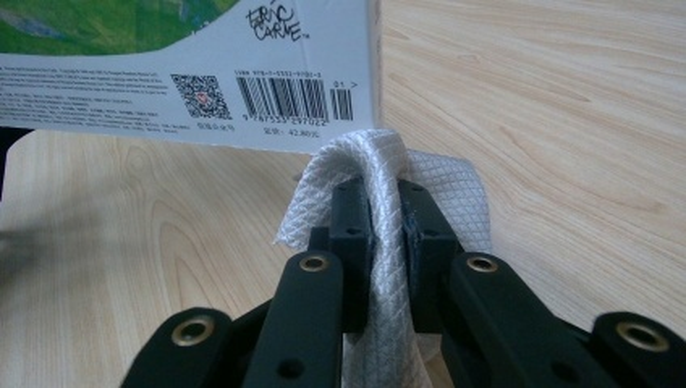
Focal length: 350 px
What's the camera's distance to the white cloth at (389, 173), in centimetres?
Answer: 9.4
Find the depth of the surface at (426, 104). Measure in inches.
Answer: 10.9
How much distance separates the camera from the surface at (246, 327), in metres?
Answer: 0.066
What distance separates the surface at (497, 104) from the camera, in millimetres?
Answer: 258
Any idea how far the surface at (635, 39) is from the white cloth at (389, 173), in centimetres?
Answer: 30.0
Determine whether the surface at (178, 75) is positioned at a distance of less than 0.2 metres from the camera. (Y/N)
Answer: Y.
